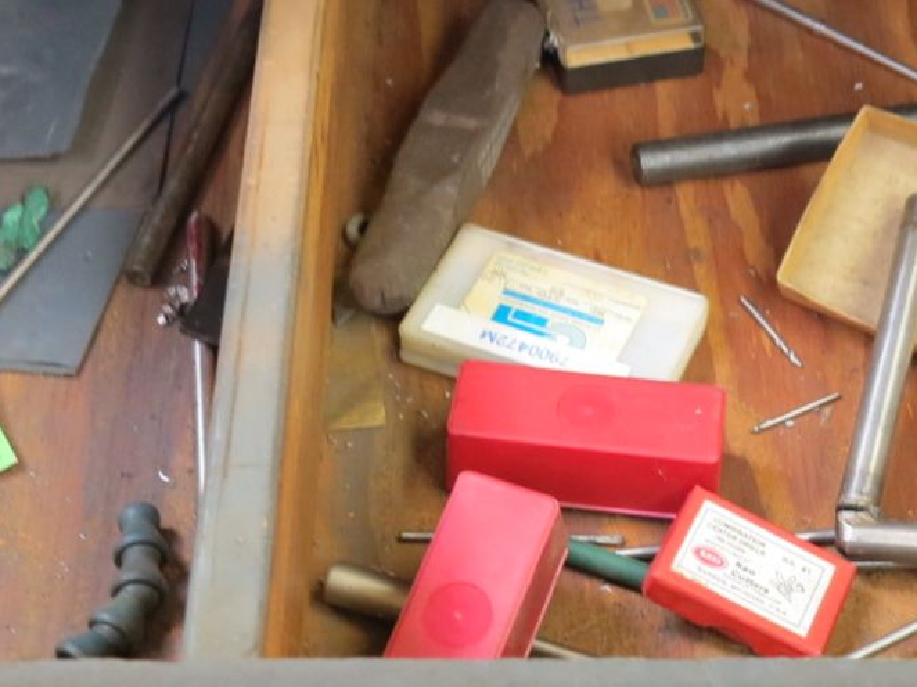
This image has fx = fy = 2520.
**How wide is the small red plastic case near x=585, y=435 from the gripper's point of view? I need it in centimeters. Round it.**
The width of the small red plastic case near x=585, y=435 is 4 centimeters.

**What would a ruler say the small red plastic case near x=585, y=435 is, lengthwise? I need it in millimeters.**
Tip to tip, the small red plastic case near x=585, y=435 measures about 85 millimeters.

